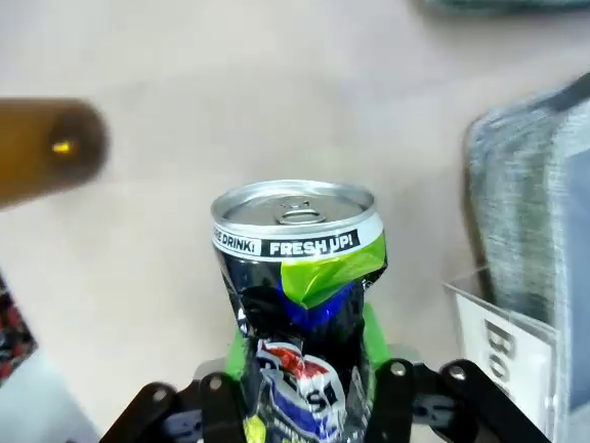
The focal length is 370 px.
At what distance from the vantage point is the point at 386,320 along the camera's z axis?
0.690 feet

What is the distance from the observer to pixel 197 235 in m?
0.207

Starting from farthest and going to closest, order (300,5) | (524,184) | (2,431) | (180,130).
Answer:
(2,431) → (180,130) → (300,5) → (524,184)

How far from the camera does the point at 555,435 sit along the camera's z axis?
13.5 centimetres

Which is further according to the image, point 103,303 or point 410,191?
point 103,303

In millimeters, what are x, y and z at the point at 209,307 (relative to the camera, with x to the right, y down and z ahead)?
(-52, 52, 219)

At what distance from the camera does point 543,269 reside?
4.86 inches

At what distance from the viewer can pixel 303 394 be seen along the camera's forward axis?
11.8 cm

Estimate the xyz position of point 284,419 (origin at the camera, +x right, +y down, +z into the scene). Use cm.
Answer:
(-0.4, 7.0, 11.9)

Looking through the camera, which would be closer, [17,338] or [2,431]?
[17,338]

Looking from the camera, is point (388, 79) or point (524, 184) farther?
point (388, 79)

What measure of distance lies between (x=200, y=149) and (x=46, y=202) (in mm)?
120

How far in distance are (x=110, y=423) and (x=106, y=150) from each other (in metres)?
0.229

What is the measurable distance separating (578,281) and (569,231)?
0.125ft

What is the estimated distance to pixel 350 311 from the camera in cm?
12.0

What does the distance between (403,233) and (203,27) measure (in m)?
0.154

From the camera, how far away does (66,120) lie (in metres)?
0.156

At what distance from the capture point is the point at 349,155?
0.616 feet

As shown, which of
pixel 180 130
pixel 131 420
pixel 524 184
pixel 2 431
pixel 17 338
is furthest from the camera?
pixel 2 431

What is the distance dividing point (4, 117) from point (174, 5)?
0.352 ft

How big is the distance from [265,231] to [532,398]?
160 mm

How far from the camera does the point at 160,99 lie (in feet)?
0.616

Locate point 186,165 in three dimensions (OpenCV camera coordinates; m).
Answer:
(-0.059, -0.031, 0.197)
